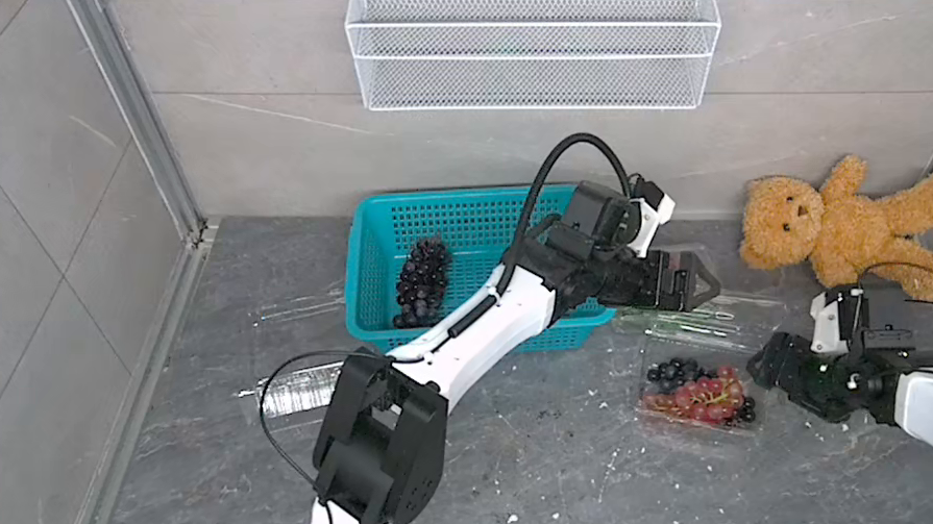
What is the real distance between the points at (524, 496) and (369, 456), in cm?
36.8
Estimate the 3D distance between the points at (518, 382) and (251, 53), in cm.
57.8
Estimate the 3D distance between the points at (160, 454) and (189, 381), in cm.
11.1
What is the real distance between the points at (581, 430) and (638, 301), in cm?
22.3
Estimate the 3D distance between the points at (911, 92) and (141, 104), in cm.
109.3
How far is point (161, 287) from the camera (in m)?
1.207
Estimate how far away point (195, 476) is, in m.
0.955
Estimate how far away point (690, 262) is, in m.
0.837
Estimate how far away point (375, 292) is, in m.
1.084
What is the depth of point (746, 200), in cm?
117.2
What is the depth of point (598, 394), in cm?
103.0
